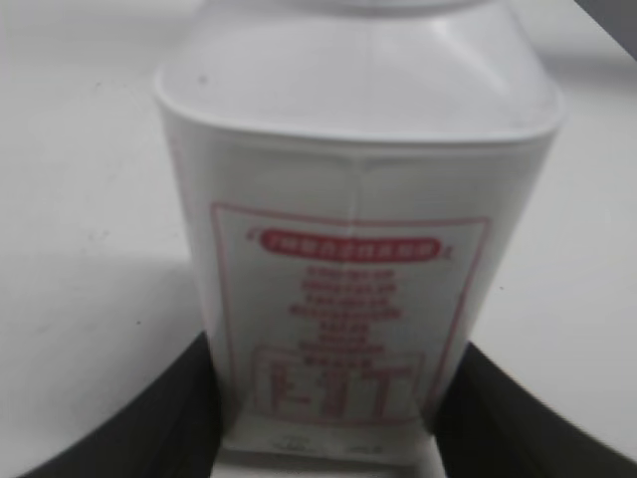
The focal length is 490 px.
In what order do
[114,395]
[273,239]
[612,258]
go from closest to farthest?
[273,239]
[114,395]
[612,258]

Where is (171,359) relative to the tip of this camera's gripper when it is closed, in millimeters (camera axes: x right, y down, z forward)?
(-40, 2, 4)

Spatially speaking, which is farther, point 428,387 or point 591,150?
point 591,150

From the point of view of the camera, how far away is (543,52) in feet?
0.972

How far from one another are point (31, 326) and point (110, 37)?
156mm

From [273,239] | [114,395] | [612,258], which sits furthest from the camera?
[612,258]

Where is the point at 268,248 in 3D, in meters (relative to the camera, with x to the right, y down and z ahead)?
(-0.008, 0.003, 0.073)

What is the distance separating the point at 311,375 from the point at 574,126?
8.24 inches

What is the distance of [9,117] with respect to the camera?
18.0 cm

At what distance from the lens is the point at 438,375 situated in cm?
9.1

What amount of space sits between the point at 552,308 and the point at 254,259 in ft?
0.378

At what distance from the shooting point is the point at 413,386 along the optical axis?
91 mm

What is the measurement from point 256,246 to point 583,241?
0.147 meters

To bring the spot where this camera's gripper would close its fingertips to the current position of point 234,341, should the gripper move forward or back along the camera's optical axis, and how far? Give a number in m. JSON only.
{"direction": "back", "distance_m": 0.033}

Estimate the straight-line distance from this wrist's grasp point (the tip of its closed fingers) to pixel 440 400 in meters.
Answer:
0.033

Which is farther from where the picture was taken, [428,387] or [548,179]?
[548,179]

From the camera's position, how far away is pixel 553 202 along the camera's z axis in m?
0.192

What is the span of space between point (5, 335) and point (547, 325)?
0.149 m

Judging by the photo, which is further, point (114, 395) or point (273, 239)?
point (114, 395)

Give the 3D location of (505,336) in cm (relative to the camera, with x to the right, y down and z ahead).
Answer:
(5.4, 3.2, 14.3)

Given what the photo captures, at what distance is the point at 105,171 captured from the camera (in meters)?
0.166

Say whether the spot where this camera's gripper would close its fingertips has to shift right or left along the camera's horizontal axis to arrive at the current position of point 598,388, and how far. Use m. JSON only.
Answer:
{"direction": "right", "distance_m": 0.074}

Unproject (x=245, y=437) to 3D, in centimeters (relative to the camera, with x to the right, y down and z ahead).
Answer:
(-1.6, 4.4, 10.3)

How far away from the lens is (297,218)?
0.232ft

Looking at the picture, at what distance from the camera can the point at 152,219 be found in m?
0.155

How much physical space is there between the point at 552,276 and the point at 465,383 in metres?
0.088

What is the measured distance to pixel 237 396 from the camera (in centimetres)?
9.5
